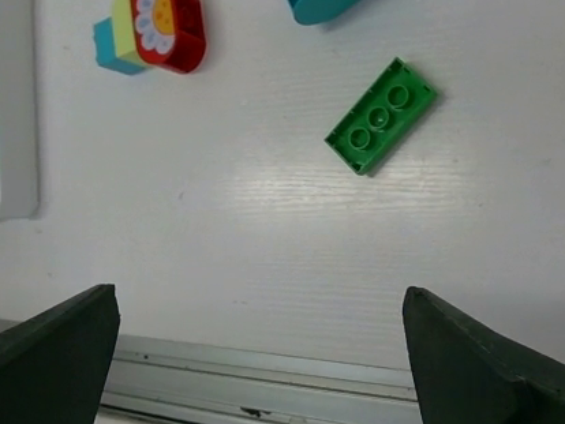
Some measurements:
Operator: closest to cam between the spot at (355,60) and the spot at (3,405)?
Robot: Looking at the spot at (355,60) and the spot at (3,405), what sits nearer the lens is the spot at (3,405).
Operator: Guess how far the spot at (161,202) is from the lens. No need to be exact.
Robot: The spot at (161,202) sits 403 mm from the camera.
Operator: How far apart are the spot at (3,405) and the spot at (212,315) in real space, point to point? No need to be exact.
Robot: The real-world distance between the spot at (3,405) and the spot at (212,315) is approximately 296 mm.
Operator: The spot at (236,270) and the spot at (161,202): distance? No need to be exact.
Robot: Going straight from the spot at (236,270) to the spot at (161,202) covers 83 mm.
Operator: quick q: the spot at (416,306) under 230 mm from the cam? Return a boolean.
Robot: True
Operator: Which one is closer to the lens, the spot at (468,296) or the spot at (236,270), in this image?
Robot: Comparing how far the spot at (468,296) and the spot at (236,270) are from the camera, the nearer is the spot at (468,296).
